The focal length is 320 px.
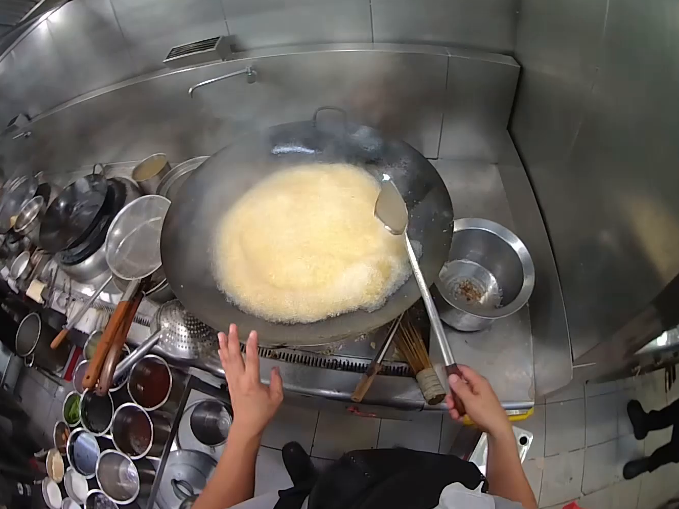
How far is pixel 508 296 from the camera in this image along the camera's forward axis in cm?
81.7

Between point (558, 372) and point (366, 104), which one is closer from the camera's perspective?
point (558, 372)

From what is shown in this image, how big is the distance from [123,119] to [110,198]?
573 millimetres

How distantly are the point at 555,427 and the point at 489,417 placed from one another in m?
1.370

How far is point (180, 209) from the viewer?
2.327 ft

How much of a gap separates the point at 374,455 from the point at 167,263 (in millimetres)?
586

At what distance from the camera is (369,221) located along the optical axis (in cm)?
83.2

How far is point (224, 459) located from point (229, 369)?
0.516 ft

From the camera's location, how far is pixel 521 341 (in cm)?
76.2

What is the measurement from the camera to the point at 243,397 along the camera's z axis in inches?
17.60

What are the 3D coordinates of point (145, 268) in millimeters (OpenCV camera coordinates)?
(-565, 49, 798)

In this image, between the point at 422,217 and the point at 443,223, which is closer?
the point at 443,223

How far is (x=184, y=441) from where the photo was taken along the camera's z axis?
1.048m

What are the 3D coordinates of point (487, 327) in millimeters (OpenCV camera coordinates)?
(413, 206, 793)

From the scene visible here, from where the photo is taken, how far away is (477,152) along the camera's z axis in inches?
44.39

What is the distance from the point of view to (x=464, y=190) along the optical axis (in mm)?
1113

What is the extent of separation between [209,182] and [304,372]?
53.8 centimetres

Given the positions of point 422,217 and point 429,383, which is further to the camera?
point 422,217

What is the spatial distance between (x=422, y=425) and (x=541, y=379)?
570mm

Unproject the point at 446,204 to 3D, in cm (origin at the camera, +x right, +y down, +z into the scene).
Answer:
(25.6, -11.6, 71.6)

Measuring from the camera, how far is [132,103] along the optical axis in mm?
1201
